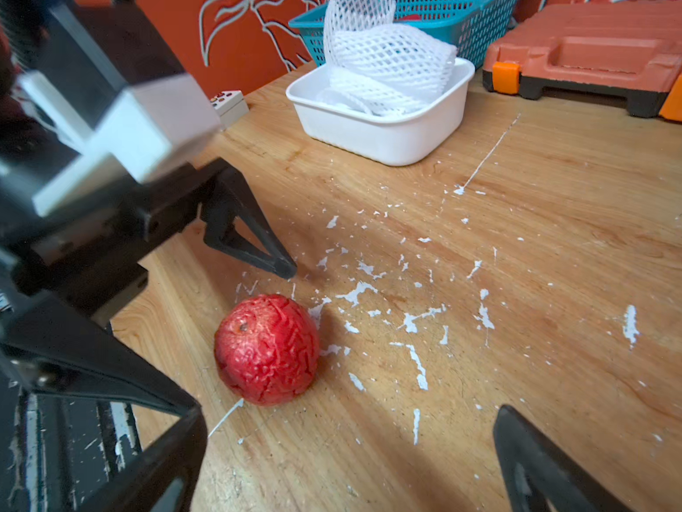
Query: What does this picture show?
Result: A black robotic gripper is next to a wrinkled red round object on a worn wooden surface, with a white tub, a teal basket and a reddish case behind.
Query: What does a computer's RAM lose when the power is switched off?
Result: the data stored in it
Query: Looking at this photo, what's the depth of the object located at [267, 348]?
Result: The object located at [267, 348] sits about 17.2 cm away.
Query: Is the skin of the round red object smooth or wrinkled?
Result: wrinkled
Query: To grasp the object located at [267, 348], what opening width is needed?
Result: Best guess: 6.3 cm.
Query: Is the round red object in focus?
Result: Yes, it looks fairly sharp and its wrinkles are clear.
